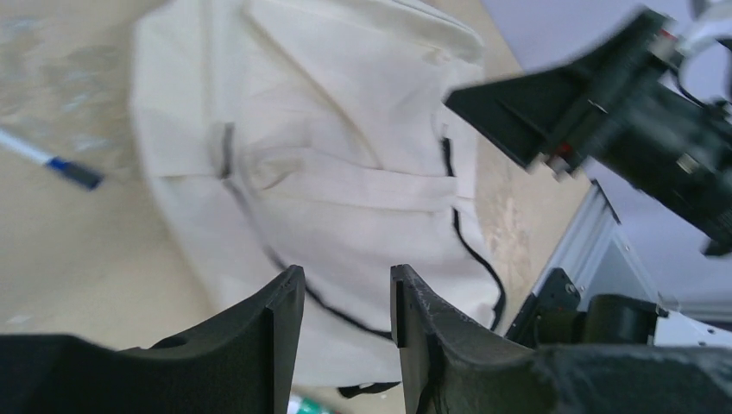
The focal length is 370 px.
1. Camera-to-point (295, 147) range, in inches? Answer in JSON.
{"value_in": 12.2}
2. What's the distance from my viewpoint to point (20, 112), in inches? Answer in JSON.
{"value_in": 11.1}
3. For this image, determine the depth of point (162, 306). Measure in inches. Answer in JSON.
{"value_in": 12.1}
4. Which one is closer to the lens, point (165, 346) or point (319, 367), in this image? Answer in JSON.
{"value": "point (165, 346)"}
5. Distance between point (562, 242) and point (165, 346) please
Measure in inches. Answer in JSON.
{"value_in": 24.8}
